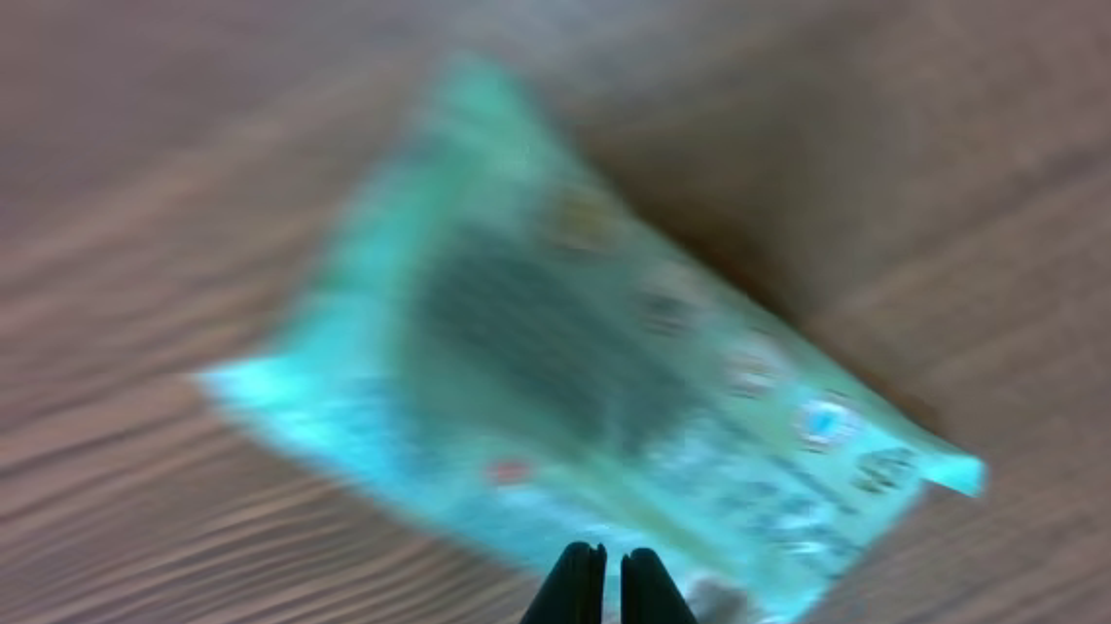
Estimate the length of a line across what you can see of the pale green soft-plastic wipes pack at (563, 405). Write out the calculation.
Physical span ≈ 13.5 cm
Endpoints: (340, 223), (810, 607)
Span in pixels = √((810 - 340)² + (607 - 223)²) = 607 px
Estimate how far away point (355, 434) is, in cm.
12.1
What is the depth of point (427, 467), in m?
0.125
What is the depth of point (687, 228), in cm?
12.5
